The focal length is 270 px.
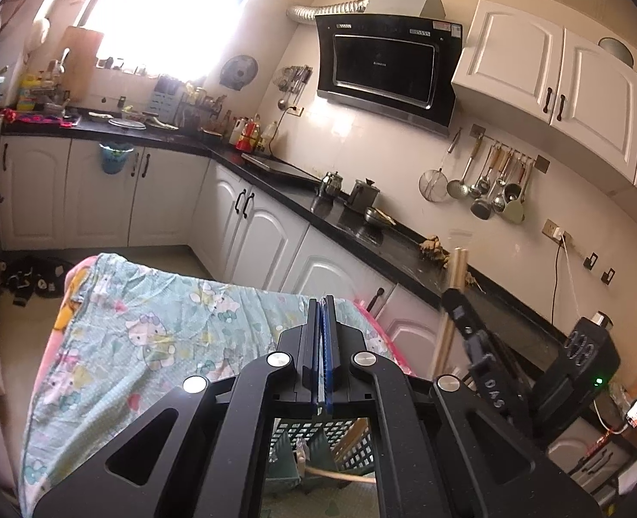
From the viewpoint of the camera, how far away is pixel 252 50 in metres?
1.534

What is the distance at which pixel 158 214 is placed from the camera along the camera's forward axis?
1.299 metres

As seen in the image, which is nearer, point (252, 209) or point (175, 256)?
point (252, 209)

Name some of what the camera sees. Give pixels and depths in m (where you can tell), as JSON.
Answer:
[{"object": "wire skimmer", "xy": [433, 183]}, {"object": "pale green cartoon-print cloth", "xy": [144, 328], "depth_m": 0.399}, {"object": "dark green slotted basket", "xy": [342, 441], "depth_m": 0.291}, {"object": "black range hood", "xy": [386, 70], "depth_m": 1.088}]

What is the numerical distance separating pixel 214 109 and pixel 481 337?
2.012 meters

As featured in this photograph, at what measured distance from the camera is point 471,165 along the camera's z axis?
1.076m

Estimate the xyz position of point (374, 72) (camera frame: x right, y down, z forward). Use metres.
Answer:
(0.304, -0.989, 1.141)

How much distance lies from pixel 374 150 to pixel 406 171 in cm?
22.7

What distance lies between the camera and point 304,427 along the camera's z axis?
279 mm

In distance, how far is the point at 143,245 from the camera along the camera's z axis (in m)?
1.325

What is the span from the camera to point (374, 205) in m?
1.399

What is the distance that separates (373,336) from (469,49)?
119.6 cm

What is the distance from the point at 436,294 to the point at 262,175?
883 millimetres

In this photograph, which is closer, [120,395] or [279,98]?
[120,395]

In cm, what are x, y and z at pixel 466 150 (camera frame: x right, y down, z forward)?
(73.2, -52.3, 107.9)

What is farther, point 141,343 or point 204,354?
point 204,354

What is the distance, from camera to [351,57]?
3.844ft

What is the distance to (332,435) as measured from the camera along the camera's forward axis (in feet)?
0.992
